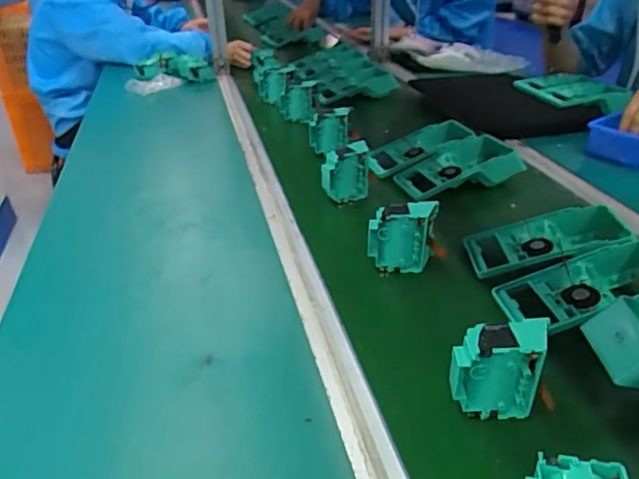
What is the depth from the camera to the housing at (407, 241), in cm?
62.0
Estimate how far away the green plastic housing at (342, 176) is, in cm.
78.3
